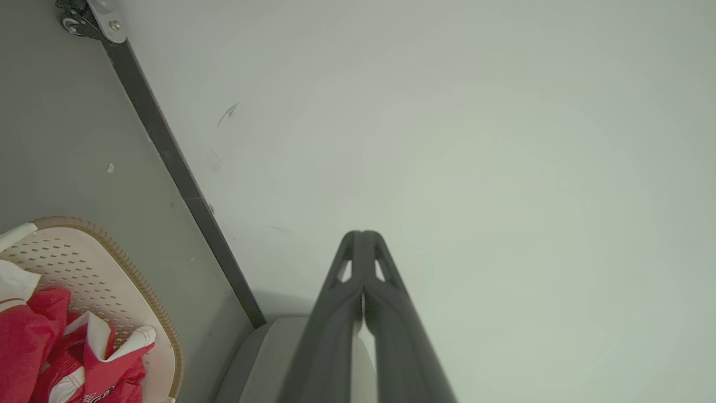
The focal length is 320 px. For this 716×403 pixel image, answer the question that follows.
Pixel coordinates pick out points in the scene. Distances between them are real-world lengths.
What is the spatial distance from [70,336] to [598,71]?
0.801 m

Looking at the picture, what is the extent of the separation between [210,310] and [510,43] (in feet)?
2.626

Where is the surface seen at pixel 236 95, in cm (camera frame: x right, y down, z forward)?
(-21.0, -18.3, 55.7)

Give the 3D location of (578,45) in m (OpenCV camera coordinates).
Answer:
(0.323, -0.229, 0.449)

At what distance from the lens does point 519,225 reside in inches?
24.54

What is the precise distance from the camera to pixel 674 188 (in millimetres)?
540

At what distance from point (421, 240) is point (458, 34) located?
0.390 metres

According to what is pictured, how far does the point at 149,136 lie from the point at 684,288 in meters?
1.150

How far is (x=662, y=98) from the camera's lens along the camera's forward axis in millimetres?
468

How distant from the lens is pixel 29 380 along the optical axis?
11.79 inches

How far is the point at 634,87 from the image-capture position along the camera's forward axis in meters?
0.465

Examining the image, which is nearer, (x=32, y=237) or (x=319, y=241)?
(x=32, y=237)

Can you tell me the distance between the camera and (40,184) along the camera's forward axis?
42.5 cm

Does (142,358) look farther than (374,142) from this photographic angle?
No

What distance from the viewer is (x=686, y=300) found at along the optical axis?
669mm

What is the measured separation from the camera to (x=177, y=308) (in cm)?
65.4

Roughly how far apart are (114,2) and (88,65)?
0.356 ft

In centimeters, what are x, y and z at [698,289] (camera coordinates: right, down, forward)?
(74.0, 19.2, 64.8)

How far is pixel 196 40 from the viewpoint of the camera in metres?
0.513

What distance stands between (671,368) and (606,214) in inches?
23.19

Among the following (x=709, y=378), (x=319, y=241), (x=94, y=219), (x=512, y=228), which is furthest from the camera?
(x=709, y=378)

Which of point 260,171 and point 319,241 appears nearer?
point 260,171

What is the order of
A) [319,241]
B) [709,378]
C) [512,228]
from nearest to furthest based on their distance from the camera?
[512,228], [319,241], [709,378]
